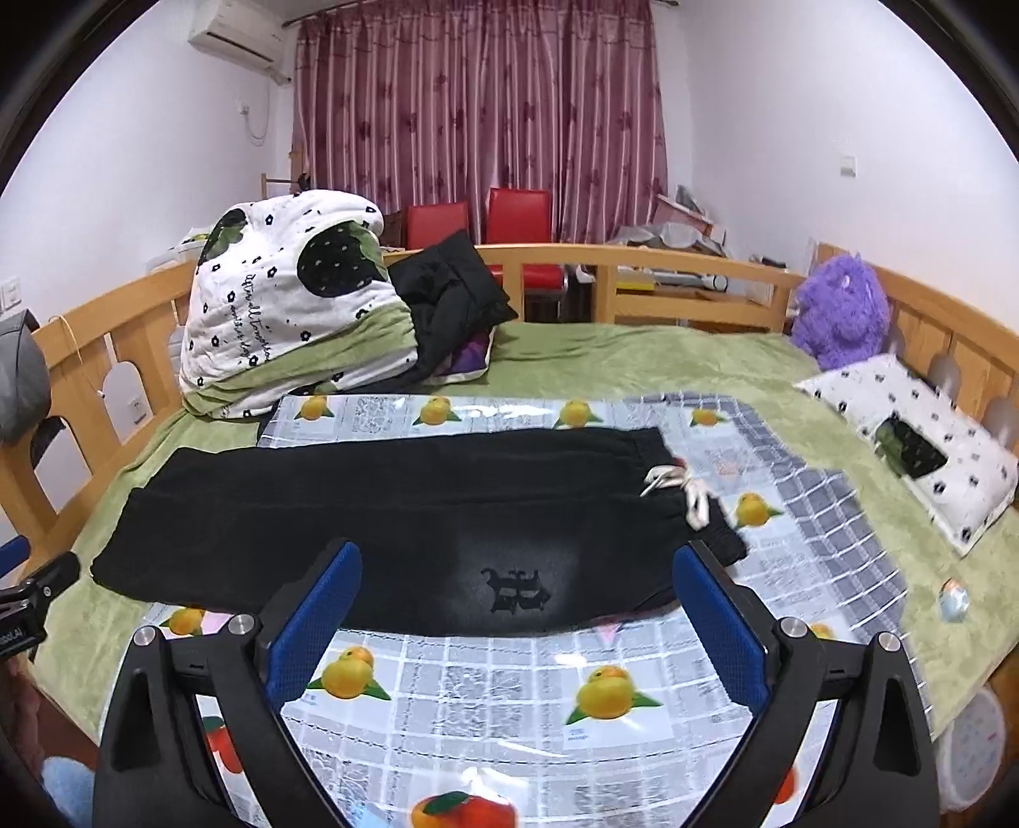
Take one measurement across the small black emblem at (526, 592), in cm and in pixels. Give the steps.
Real span ≈ 6.1 cm
Endpoints: (492, 591), (552, 594)
Span in pixels = √((552 − 492)² + (594 − 591)²) = 60 px
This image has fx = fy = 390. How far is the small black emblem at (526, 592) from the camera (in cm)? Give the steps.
Distance = focal length × real span ÷ span in pixels = 390 × 6.1 ÷ 60 = 39.6 cm
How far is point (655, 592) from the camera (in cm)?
36.8
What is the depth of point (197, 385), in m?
0.71
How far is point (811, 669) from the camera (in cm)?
5.1
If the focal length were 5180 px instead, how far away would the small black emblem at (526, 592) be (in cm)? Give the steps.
Distance = focal length × real span ÷ span in pixels = 5180 × 6.1 ÷ 60 = 526.6 cm
